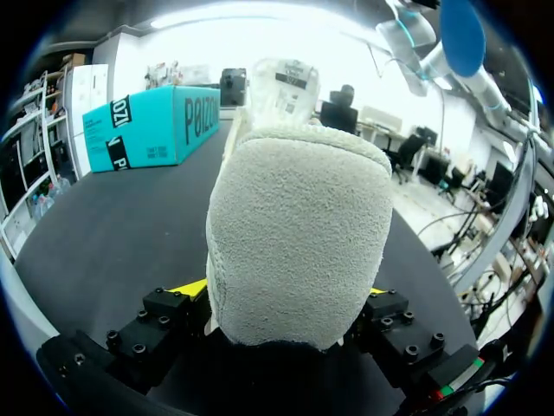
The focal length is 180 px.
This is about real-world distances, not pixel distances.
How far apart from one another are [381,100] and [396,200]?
2175mm

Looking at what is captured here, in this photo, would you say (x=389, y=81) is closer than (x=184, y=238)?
No

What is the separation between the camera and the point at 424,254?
18.1cm

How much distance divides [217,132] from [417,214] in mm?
2409

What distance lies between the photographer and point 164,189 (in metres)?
0.24

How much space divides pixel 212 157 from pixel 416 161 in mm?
4053

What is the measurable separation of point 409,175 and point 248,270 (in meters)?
4.08

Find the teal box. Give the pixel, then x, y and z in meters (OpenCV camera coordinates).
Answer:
(147,126), at (-0.244, -0.161, 0.249)

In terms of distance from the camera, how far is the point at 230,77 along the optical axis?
1.95m

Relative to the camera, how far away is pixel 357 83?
8.183 feet

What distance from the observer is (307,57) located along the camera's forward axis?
7.010 feet

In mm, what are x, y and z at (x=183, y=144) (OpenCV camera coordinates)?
(-193, -140, 317)

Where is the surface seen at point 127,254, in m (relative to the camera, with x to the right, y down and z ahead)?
(-0.150, 0.041, 0.134)

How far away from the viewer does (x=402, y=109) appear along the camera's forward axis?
2.75 m

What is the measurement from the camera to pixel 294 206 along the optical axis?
0.05 metres

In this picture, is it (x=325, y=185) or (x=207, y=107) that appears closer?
(x=325, y=185)

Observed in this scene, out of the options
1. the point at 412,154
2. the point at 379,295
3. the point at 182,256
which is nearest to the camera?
the point at 379,295

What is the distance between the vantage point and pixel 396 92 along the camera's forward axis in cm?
254.2
